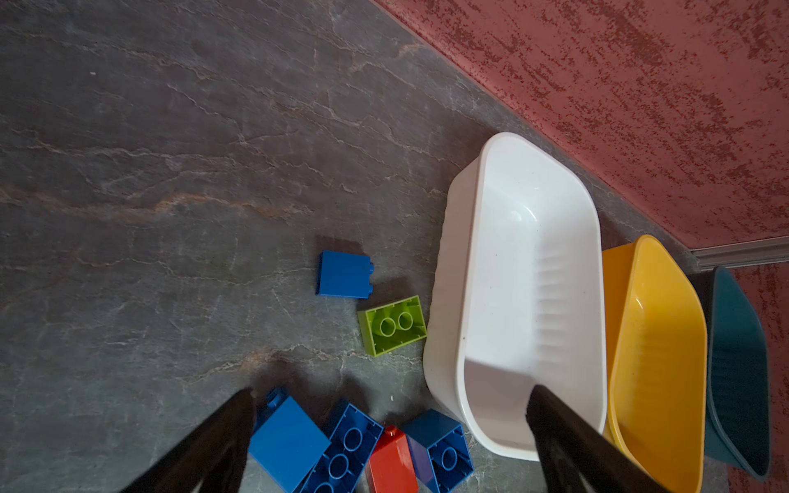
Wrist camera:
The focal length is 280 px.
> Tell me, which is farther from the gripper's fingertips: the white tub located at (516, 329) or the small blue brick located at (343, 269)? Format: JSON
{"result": "white tub"}
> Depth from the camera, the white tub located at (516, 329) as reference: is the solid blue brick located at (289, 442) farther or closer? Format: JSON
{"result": "closer"}
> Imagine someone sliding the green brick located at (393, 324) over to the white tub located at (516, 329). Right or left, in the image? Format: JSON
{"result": "right"}
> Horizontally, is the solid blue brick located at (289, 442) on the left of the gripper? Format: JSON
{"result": true}
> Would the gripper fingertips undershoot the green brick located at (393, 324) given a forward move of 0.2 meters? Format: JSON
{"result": false}
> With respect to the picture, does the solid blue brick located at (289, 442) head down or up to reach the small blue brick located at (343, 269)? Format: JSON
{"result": "up"}
